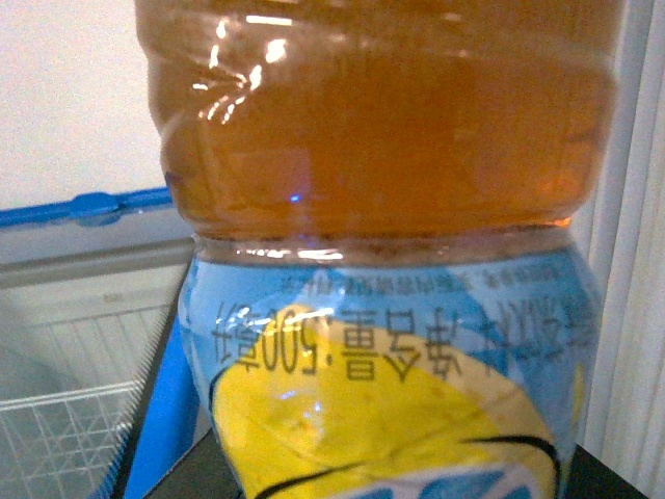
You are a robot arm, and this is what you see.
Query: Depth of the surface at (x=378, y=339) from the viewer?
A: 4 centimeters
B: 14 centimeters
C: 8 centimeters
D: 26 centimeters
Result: C
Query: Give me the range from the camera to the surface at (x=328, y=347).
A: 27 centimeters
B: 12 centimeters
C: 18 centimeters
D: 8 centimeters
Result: D
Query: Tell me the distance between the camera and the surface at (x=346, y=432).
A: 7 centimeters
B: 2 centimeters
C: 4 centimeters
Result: A
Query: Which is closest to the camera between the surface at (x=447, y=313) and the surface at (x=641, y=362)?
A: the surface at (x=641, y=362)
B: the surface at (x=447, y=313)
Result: B
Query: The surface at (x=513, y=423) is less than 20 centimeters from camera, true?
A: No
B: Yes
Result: B
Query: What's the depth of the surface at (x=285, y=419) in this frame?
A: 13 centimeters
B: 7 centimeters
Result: B
